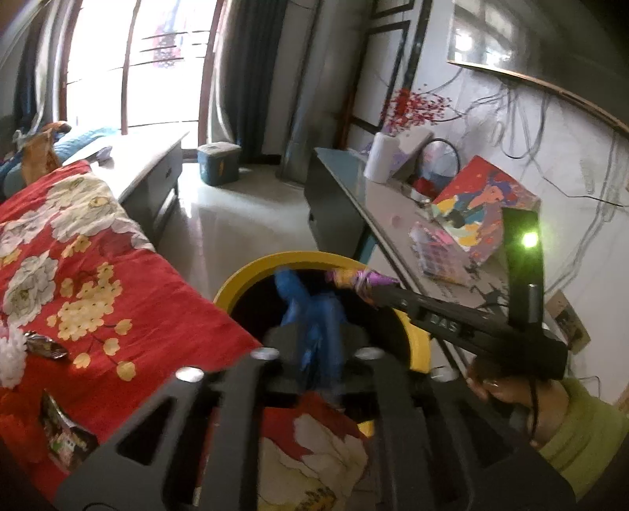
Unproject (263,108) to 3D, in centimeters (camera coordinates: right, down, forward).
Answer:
(-39.1, -110.8, 163.1)

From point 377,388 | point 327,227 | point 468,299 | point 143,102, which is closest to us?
point 377,388

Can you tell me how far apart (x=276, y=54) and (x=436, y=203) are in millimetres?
1595

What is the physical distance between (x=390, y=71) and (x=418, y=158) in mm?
675

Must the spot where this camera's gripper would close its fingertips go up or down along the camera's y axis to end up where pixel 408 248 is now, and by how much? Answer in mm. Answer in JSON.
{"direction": "up", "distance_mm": 41}

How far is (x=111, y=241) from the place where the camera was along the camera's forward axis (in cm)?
20.5

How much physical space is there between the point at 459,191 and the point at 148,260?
872 mm

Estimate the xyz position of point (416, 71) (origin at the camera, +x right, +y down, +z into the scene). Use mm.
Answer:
(526, -917, 906)

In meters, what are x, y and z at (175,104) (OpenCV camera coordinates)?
(-1.238, -1.301, 1.614)

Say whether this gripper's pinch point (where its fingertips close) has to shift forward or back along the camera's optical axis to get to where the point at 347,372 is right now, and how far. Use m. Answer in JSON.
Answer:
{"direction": "back", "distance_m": 0.054}

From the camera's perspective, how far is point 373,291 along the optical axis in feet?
0.770

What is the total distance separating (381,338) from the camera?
35.2cm

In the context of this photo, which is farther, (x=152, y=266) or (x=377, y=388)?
(x=152, y=266)

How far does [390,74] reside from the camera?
1.113 m

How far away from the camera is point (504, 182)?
574 millimetres

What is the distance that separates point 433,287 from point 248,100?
5.659ft

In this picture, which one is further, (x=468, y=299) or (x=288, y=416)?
(x=468, y=299)

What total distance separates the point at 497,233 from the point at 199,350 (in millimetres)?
765

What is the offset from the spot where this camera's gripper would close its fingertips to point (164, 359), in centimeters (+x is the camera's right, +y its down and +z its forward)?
(-10.8, 4.4, 0.8)

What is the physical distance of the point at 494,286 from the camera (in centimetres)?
53.9

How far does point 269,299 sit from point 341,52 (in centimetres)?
167.3

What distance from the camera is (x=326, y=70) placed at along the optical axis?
127.2 centimetres

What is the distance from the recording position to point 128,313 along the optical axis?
0.158 metres

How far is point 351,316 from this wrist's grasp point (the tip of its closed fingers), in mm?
275

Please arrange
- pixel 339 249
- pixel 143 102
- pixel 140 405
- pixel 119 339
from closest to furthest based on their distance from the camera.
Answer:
1. pixel 140 405
2. pixel 119 339
3. pixel 339 249
4. pixel 143 102

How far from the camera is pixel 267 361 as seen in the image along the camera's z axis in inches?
2.99
